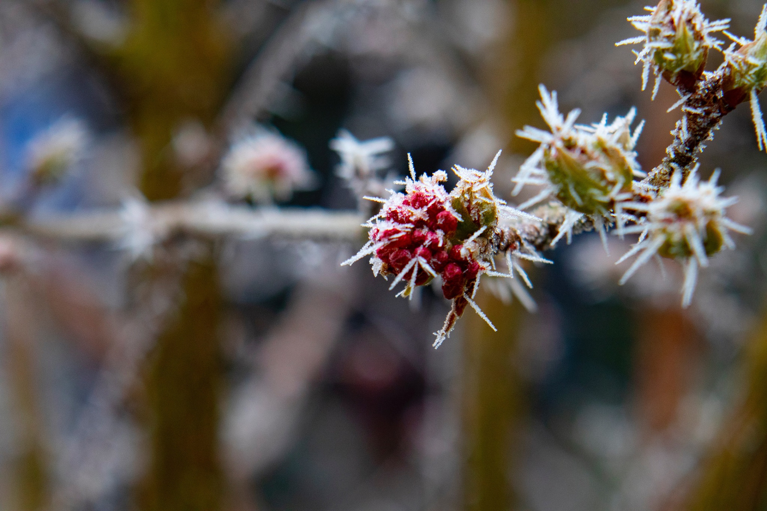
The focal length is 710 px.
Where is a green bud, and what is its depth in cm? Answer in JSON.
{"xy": [588, 175], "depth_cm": 6.2}
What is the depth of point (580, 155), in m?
0.063
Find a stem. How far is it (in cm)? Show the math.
Position in the image: (693, 128)
Opposite edges: (660, 186), (724, 66)
Apparent size = sqrt((724 - 660)^2 + (186 - 66)^2) = 136 px
Real size: about 1.3 cm
Distance = focal length * real size / apparent size = 710 * 1.3 / 136 = 6.8 cm
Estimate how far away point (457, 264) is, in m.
0.065
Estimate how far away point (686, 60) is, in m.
0.066
